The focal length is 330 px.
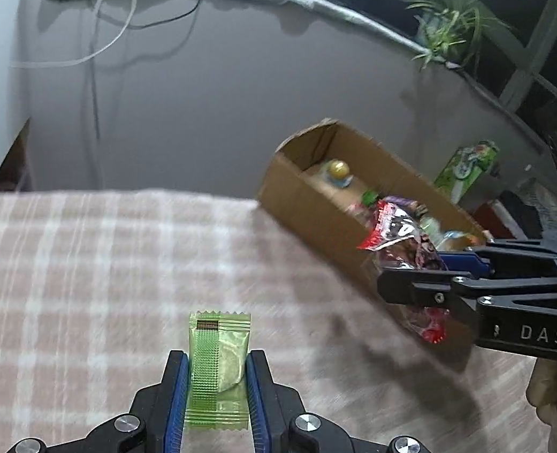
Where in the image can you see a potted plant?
(453, 27)

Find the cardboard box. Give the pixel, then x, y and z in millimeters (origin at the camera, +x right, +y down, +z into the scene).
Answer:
[308, 209], at (26, -15, 288)

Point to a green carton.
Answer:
(466, 169)

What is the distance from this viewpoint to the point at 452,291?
14.0 centimetres

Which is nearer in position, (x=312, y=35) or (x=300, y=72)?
(x=312, y=35)

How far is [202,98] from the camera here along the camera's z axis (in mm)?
621

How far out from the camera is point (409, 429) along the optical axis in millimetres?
214

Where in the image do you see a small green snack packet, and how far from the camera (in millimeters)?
[218, 366], 112 millimeters

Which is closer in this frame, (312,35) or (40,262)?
(40,262)

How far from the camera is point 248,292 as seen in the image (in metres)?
0.249

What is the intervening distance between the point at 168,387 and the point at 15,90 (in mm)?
616

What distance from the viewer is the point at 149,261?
23.3 cm

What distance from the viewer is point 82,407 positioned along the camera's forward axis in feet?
0.475

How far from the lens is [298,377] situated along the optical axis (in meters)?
0.215

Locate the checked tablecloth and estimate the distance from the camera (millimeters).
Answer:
(35, 294), 178 millimeters

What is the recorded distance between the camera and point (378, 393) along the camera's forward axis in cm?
22.9

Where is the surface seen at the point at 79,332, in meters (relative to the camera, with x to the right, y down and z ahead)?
(-0.127, 0.067, 0.176)

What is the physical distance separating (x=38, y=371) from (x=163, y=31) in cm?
57.1

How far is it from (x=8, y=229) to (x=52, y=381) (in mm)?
137

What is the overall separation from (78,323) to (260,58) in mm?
579

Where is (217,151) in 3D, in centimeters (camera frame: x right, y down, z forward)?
(-13.3, -17.1, 72.5)

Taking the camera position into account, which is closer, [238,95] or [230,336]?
[230,336]
